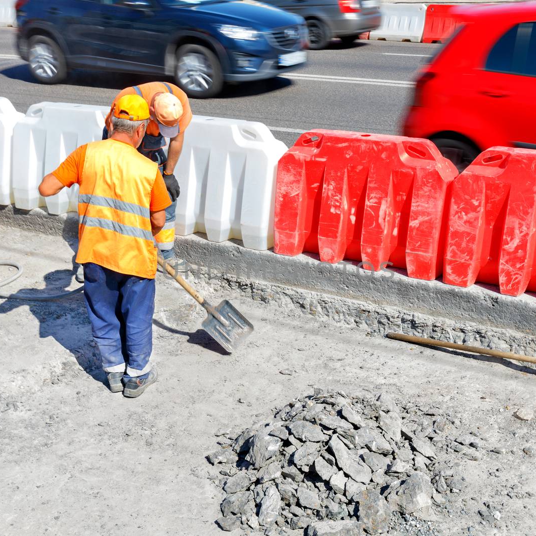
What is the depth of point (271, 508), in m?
3.576
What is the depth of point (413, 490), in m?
3.609
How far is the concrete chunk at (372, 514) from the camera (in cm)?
352.0
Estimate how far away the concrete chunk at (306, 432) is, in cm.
389.8
